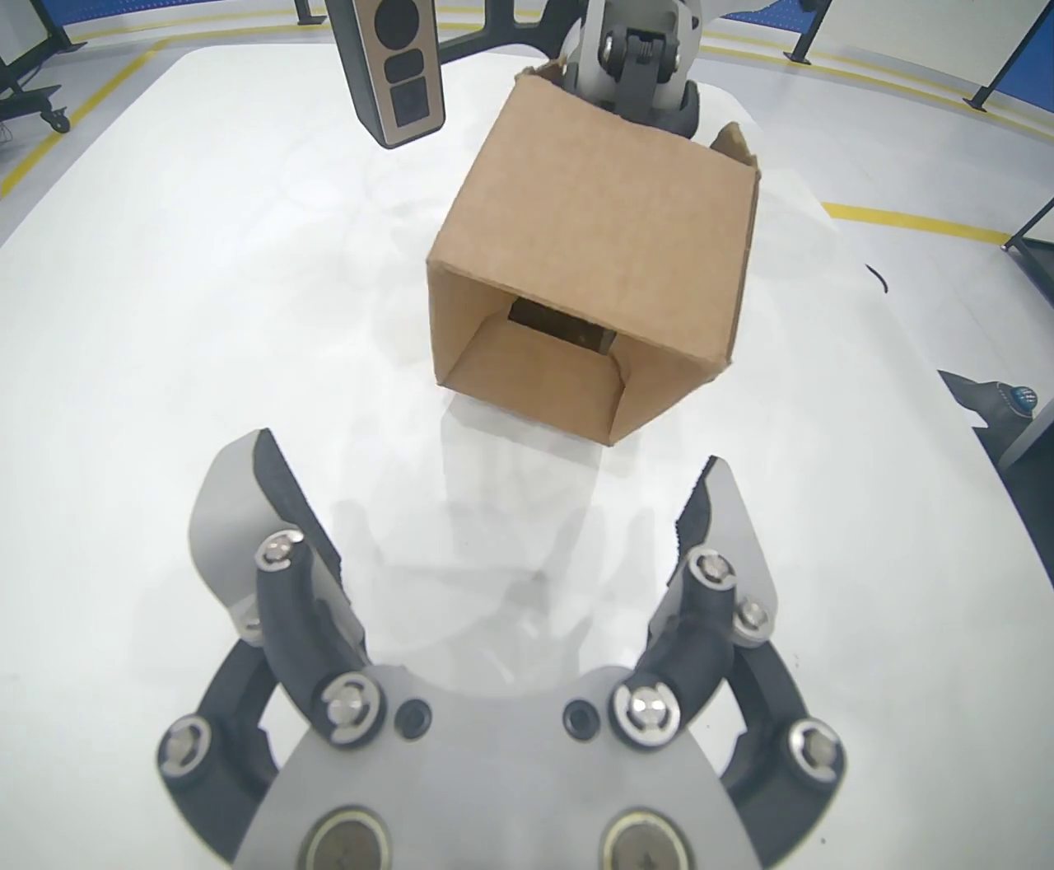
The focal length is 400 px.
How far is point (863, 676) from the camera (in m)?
0.143
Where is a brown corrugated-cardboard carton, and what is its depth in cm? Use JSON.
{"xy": [587, 261], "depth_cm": 10.2}
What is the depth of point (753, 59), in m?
2.170
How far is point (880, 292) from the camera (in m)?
0.265
